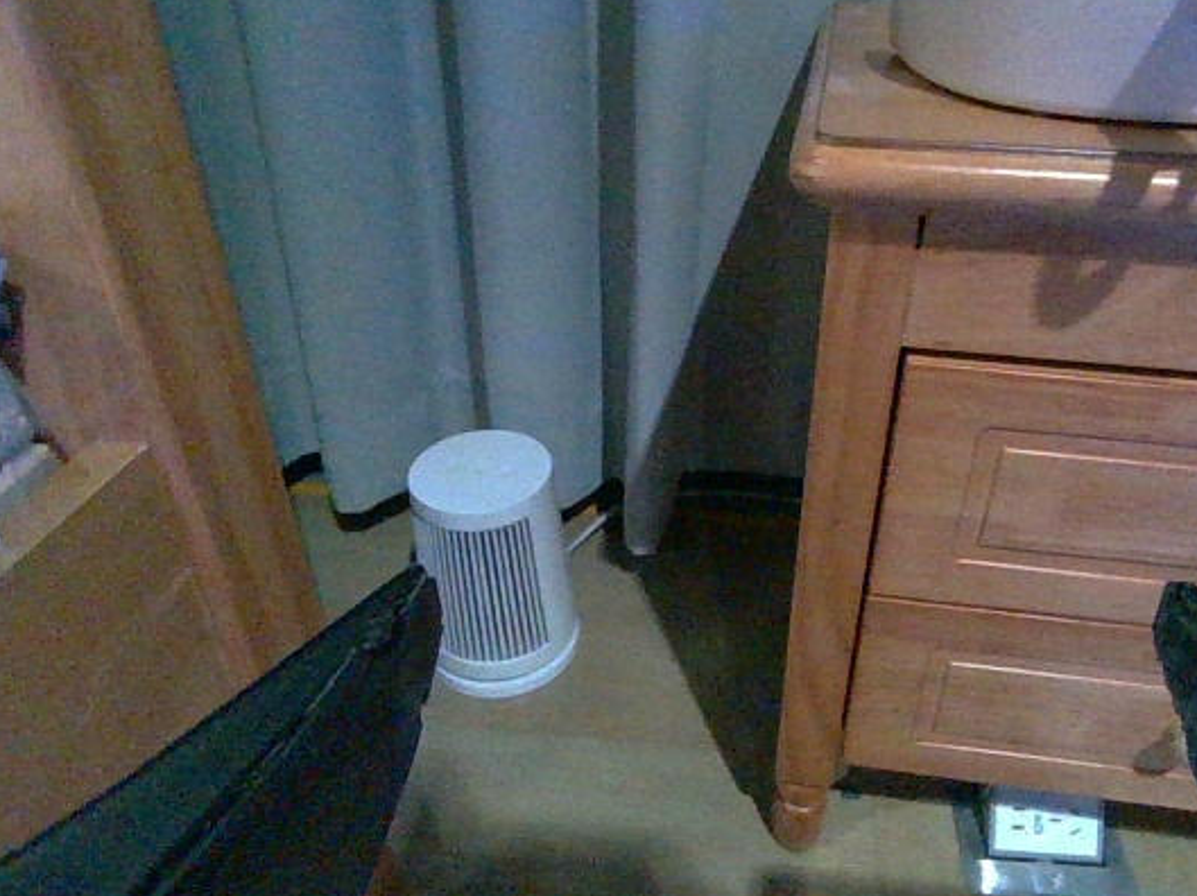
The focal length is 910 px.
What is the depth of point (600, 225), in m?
0.740
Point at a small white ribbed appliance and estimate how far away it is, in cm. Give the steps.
Position in the image: (492, 557)
Endpoints: (471, 432), (515, 693)
Size in the image = sqrt((515 - 471)^2 + (693 - 432)^2) = 265 px
True size ≈ 22.4 cm
Depth = focal length * true size / size in the image = 910 * 22.4 / 265 = 76.9 cm
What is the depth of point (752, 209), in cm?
76.8
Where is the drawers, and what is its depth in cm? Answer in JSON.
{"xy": [1125, 521], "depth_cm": 41.9}
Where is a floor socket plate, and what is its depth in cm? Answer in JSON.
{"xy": [1046, 836], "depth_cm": 61.9}
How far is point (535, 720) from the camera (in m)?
0.739
